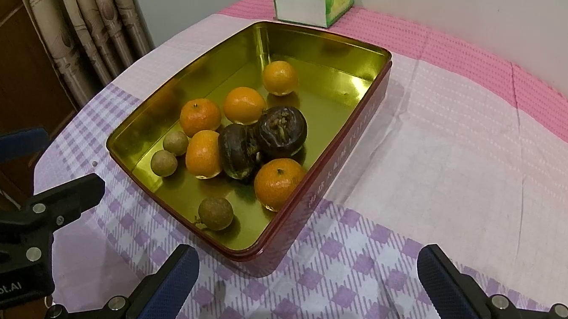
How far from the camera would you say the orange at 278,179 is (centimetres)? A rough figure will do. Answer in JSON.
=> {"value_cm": 17}
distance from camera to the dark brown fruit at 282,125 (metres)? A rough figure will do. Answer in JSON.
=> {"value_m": 0.18}
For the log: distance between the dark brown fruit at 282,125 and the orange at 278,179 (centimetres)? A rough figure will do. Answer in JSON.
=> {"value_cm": 4}
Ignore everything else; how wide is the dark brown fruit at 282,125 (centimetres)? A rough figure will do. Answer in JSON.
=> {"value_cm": 4}
